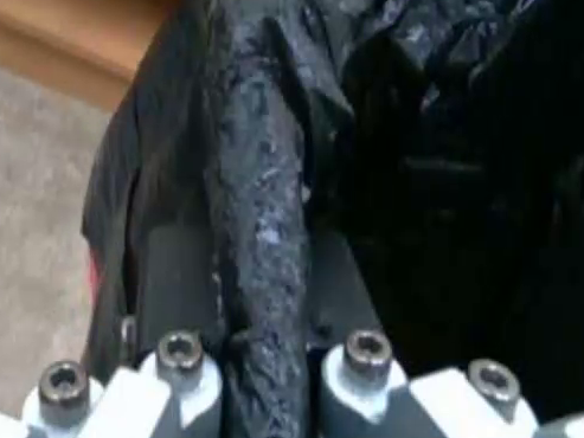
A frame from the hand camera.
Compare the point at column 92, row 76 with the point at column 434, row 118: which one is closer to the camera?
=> the point at column 434, row 118
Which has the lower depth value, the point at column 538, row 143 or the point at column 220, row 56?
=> the point at column 220, row 56
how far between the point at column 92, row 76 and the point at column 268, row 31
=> 68.9 centimetres
